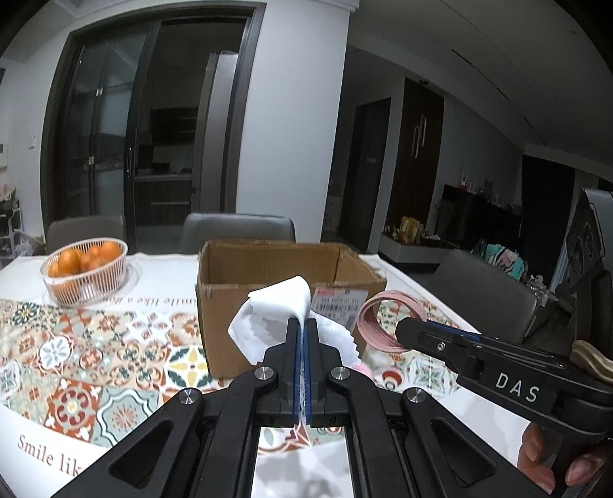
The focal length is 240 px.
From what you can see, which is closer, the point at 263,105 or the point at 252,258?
the point at 252,258

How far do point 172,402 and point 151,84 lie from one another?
3.984 metres

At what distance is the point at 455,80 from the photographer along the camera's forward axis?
6.742 ft

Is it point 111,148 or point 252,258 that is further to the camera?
point 111,148

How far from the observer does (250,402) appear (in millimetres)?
64

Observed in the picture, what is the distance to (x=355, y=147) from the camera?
11.141 feet

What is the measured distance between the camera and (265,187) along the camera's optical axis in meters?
1.468

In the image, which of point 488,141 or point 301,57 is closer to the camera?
point 301,57

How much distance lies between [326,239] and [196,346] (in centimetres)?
325.6

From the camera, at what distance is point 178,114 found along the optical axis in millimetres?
2722

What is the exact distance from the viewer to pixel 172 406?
0.057 metres

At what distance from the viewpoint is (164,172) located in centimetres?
303.5

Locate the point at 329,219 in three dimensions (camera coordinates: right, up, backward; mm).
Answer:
(367, 463, -3846)

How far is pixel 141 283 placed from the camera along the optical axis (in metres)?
0.479

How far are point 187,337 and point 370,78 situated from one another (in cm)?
341.3

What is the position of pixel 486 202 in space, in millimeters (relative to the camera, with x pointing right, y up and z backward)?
(2737, 751, -2916)

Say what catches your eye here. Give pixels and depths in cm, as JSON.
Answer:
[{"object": "thin white cloth", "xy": [278, 307], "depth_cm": 12.6}]

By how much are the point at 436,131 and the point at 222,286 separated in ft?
10.442
